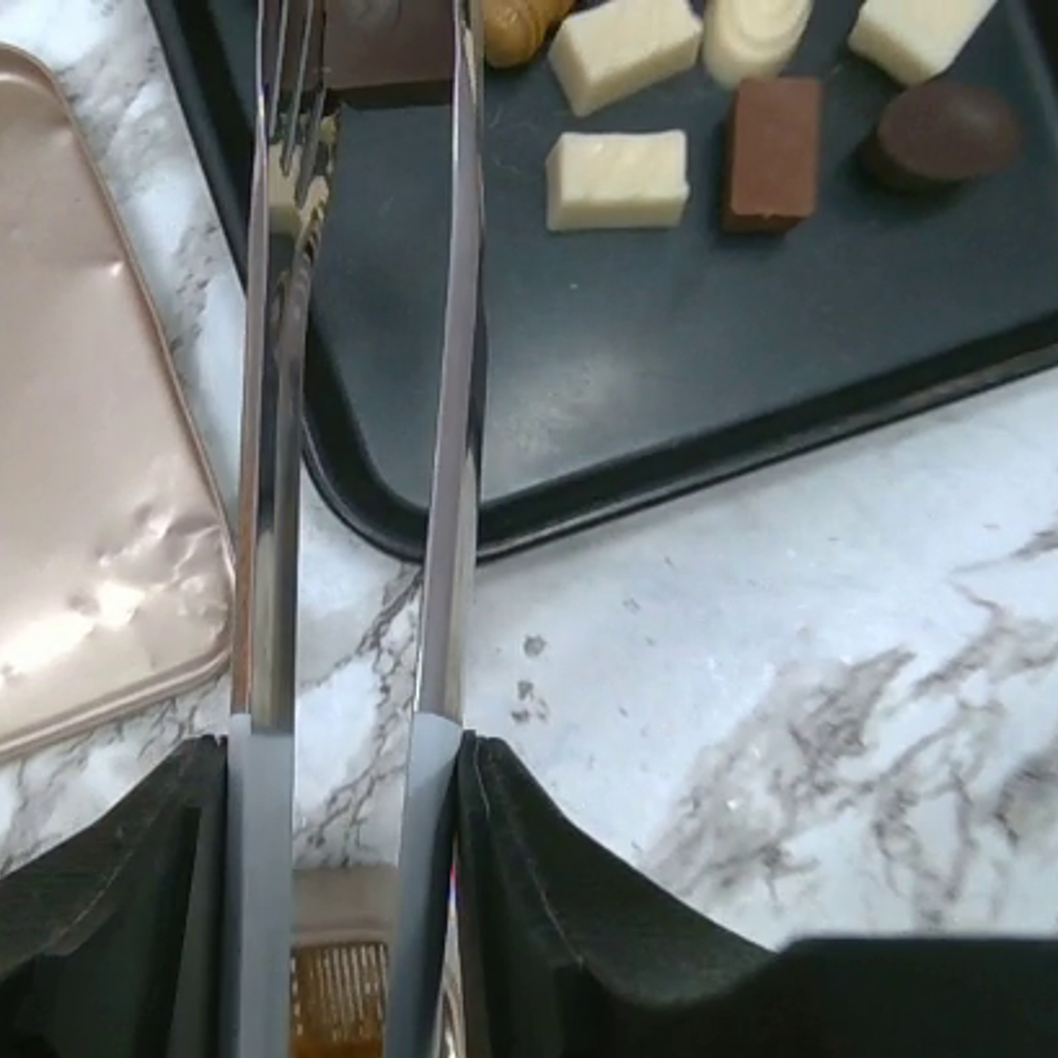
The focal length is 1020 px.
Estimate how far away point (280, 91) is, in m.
0.15
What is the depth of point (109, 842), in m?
0.10
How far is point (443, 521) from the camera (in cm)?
14.6
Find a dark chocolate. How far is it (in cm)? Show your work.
Pixel: (772, 195)
Endpoints: (768, 231), (777, 78)
Size in the image = √((777 − 768)² + (231 − 78)²) = 153 px
Real size ≈ 3.9 cm
Distance = focal length × real size / size in the image = 1020 × 3.9 / 153 = 26.0 cm
